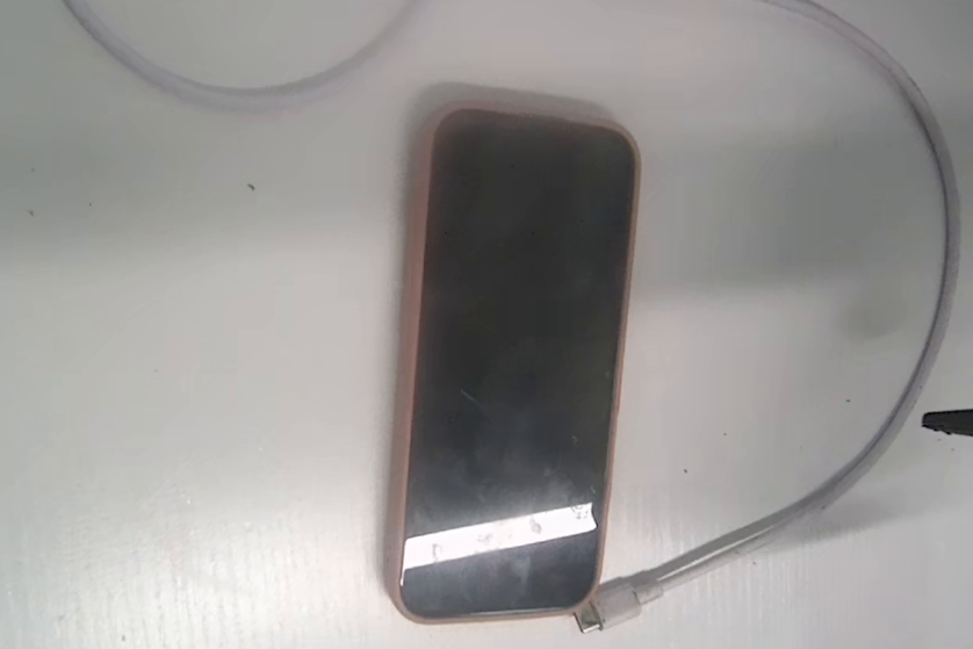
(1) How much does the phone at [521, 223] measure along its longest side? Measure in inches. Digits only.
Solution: 5.8
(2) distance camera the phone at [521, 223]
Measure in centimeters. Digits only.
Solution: 23.8
